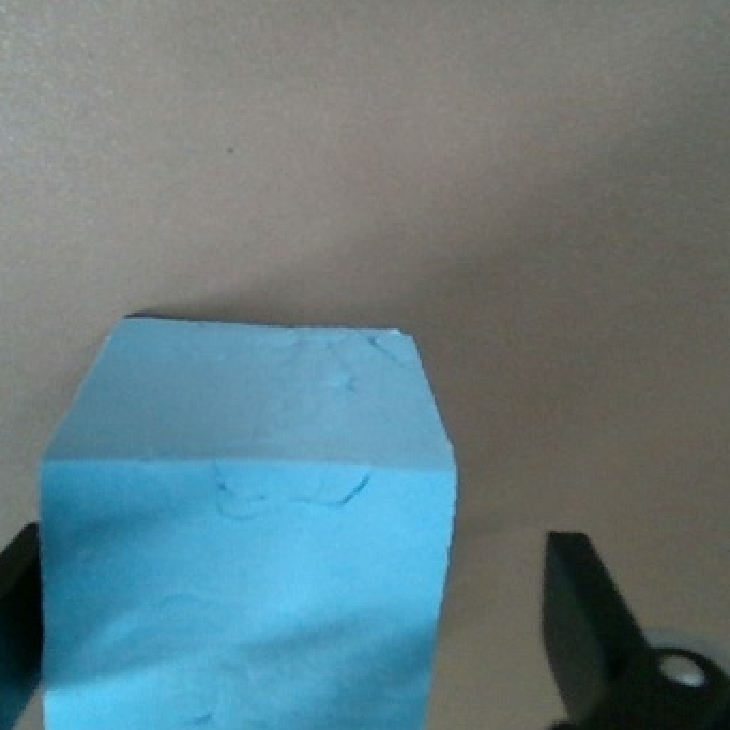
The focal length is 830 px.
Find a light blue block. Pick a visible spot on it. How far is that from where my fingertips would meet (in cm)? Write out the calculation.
Where the fingertips would meet: pixel (307, 581), depth ≈ 16.4 cm
Light blue block: pixel (247, 525), depth ≈ 12.0 cm
Forward = object depth - fingertip depth = 12.0 - 16.4 = -4.4 cm
Right of the fingertips ≈ -0.6 cm
Down from the fingertips ≈ -2.5 cm
Total distance = √(forward² + right² + down²) = √((-4.4)² + (-0.6)² + (-2.5)²) = 5.1 cm
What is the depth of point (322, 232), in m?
0.170
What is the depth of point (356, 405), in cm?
13.8
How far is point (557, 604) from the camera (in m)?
0.142
